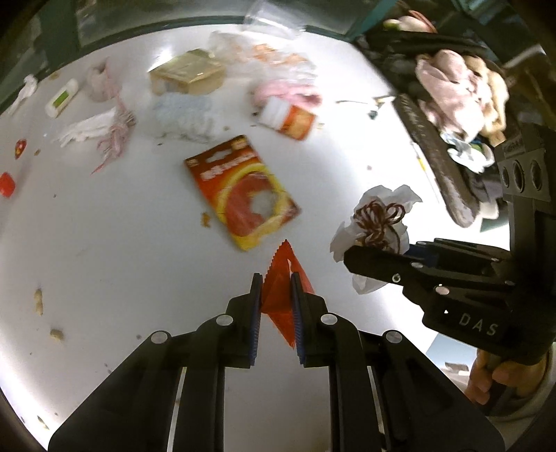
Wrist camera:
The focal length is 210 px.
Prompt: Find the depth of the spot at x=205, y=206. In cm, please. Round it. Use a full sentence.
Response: In camera coordinates, the spot at x=205, y=206 has a depth of 21 cm.

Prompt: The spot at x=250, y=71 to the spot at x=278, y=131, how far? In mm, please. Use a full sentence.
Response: The vector from the spot at x=250, y=71 to the spot at x=278, y=131 has a length of 101 mm.

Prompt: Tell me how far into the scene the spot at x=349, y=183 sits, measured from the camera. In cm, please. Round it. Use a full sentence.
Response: Relative to the camera, the spot at x=349, y=183 sits at a depth of 29 cm.

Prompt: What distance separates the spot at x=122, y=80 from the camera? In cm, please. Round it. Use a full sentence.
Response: The range from the camera to the spot at x=122, y=80 is 21 cm.

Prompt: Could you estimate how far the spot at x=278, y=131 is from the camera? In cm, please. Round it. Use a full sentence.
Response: The spot at x=278, y=131 is at a depth of 27 cm.

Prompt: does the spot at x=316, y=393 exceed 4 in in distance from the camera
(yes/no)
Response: yes

